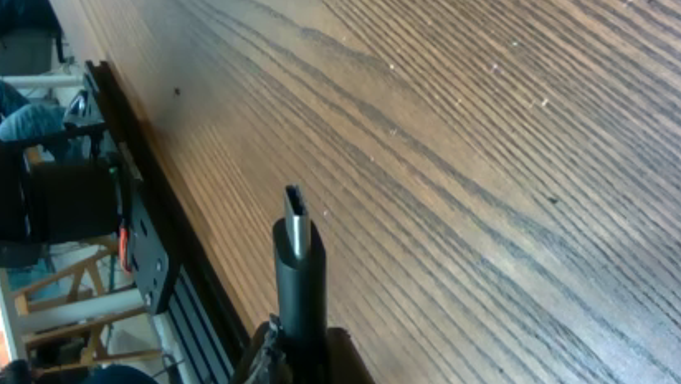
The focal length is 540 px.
Depth of the spot at pixel (549, 212) from the viewer? Report lengths in inches.
That's 6.9 inches.

I'd like the distance from the camera to the spot at pixel (50, 139). Report lengths in inches.
Maybe 15.6 inches.

From the camera's point of view, is the spot at pixel (116, 4) or the spot at pixel (509, 348) farther away?
The spot at pixel (116, 4) sits farther back.

Guess how far the spot at pixel (529, 267) is from the lens. Report lengths in inches.
Somewhere near 7.2 inches.

Along the viewing direction, how far away is the spot at pixel (442, 10)? Report lengths in inches.
Looks like 7.7 inches.

depth of the spot at pixel (509, 169)
Report lengths in inches.
About 7.3 inches.

